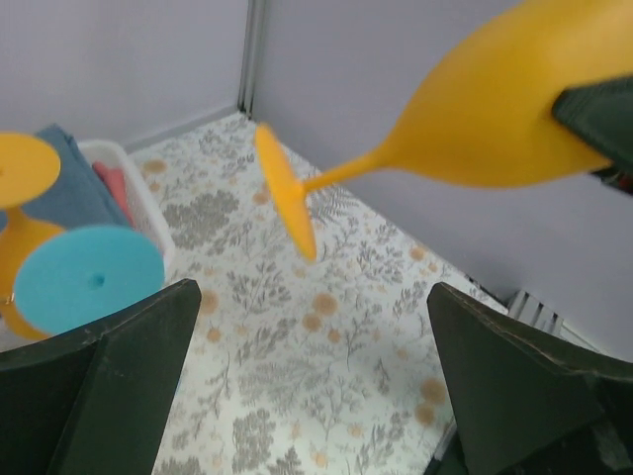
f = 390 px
Tool tip moves 15cm along its heading. Still short of the white perforated basket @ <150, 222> afterwards? Answer: Yes.
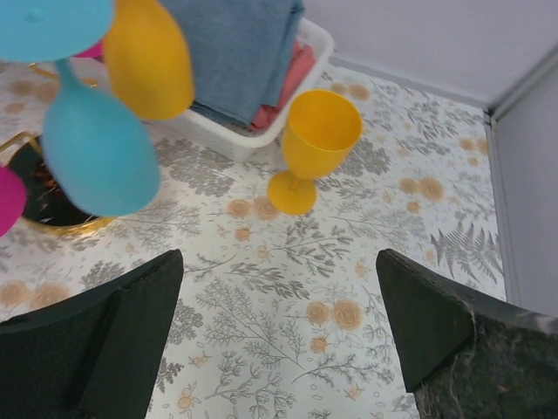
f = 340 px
Tool tip moves 7cm along its heading. Still short of the pink bowl @ <12, 188> afterwards? Answer: Yes.
